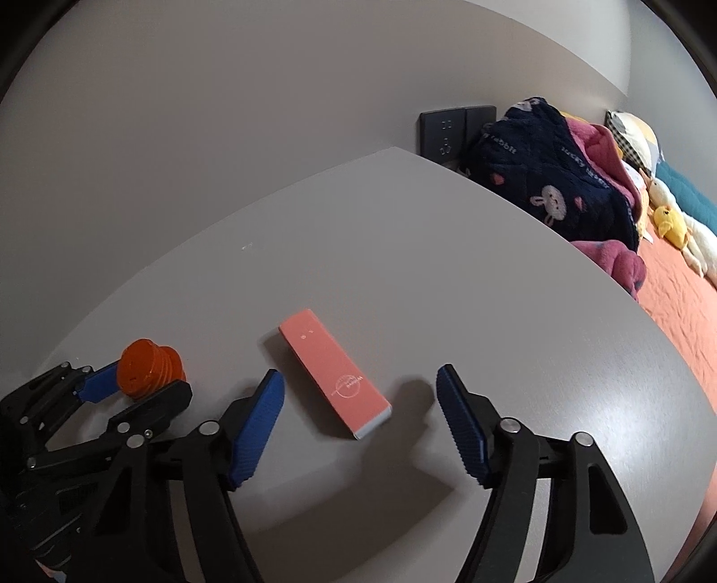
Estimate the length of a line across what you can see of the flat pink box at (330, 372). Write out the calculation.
Physical size ~ 1.9 cm
Edges: (316, 384), (350, 358)
Size in pixels = sqrt((350 - 316)**2 + (384 - 358)**2) = 43 px
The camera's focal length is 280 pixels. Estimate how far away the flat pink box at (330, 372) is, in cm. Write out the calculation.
Distance from the camera = focal length * physical size / size in pixels = 280 * 1.9 / 43 = 12.4 cm
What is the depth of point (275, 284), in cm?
18.0
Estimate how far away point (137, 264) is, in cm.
20.8
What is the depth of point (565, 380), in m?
0.116
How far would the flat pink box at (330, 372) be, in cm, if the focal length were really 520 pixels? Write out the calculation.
Distance from the camera = focal length * physical size / size in pixels = 520 * 1.9 / 43 = 23.0 cm
